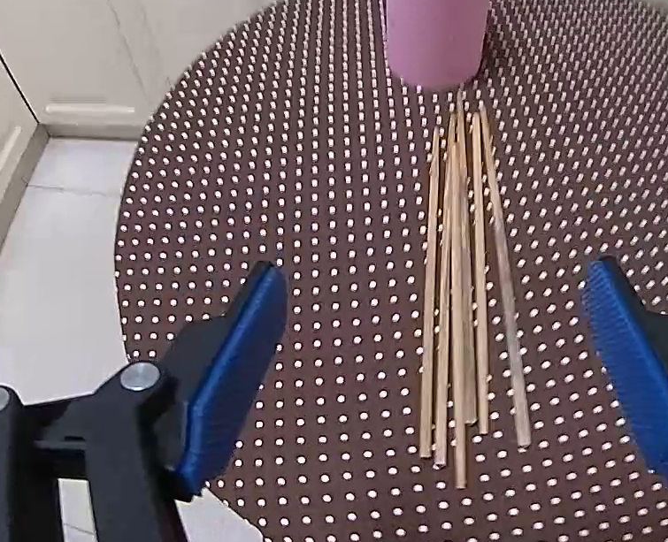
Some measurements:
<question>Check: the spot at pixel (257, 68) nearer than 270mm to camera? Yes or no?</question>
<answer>No</answer>
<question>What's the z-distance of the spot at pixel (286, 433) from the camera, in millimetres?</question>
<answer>302mm.</answer>
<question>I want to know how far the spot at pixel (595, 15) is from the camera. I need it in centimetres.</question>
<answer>Approximately 43.4cm.</answer>
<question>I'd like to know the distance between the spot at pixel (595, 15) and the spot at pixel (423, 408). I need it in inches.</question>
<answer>About 15.7in, straight-line.</answer>
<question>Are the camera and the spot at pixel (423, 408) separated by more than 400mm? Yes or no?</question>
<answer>No</answer>
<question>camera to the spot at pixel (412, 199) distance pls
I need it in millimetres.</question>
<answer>363mm.</answer>
